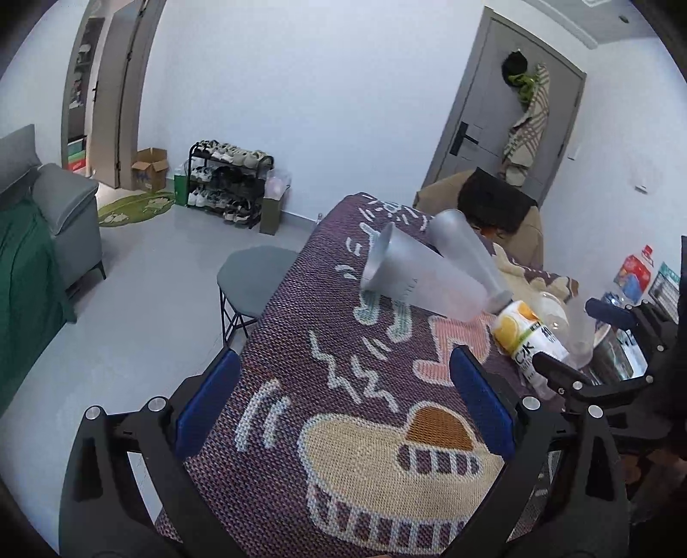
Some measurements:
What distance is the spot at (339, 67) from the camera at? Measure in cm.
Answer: approx. 129.5 cm
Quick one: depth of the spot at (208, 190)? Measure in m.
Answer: approx. 1.724 m
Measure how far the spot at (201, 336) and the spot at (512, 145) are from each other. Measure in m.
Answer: approx. 2.030 m
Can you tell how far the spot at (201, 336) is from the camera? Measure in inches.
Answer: approx. 40.3 in
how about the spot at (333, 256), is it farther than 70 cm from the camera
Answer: no
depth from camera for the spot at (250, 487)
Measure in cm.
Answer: approx. 11.2 cm
